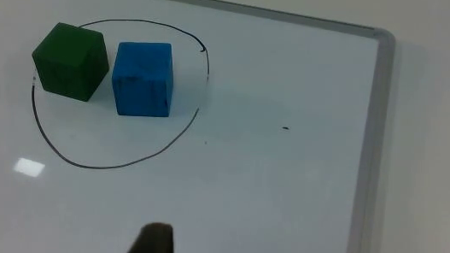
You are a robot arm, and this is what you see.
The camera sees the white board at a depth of 43.2 centimetres.
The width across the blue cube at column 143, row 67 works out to 5.5 centimetres.
